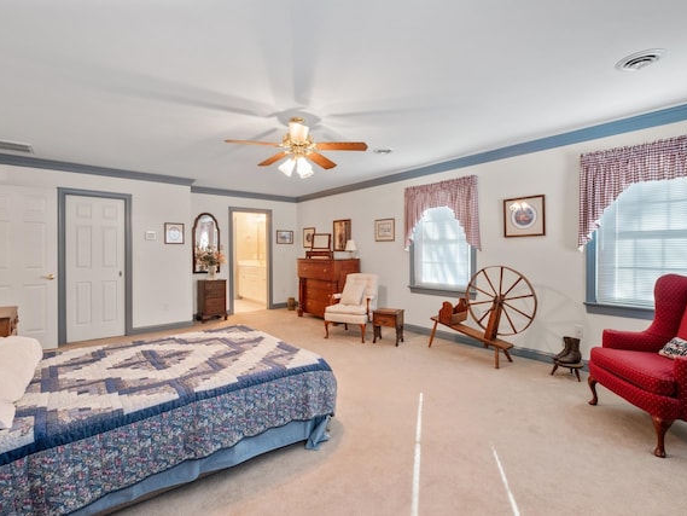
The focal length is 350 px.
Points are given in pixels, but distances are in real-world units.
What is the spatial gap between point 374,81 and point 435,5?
807 millimetres

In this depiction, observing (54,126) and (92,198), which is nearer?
(54,126)

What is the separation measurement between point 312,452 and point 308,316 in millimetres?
4571

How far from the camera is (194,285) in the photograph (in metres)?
6.47

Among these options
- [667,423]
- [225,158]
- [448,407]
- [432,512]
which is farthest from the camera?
[225,158]

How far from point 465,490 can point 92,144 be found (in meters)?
4.75

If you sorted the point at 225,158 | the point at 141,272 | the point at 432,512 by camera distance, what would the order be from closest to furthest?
the point at 432,512
the point at 225,158
the point at 141,272

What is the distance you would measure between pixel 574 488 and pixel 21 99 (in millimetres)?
4647

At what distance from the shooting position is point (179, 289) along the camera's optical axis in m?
5.74

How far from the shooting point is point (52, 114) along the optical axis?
10.1ft

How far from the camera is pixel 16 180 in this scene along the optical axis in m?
4.40

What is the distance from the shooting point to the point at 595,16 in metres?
1.88

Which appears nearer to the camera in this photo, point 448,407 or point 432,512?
point 432,512

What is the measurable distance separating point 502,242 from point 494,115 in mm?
1695

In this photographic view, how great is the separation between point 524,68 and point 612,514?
8.67 feet

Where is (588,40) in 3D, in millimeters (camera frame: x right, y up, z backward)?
(1465, 1298, -2090)

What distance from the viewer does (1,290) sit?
4244 mm

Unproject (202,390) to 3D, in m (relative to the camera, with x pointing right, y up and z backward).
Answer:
(-0.78, -0.73, -1.92)

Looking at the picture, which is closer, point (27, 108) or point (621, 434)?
point (621, 434)

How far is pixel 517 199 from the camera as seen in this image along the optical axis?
4187mm

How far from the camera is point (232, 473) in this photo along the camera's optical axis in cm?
205

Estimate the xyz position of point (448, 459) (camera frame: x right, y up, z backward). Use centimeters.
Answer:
(65, -125, -216)

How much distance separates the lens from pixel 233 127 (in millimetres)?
3407
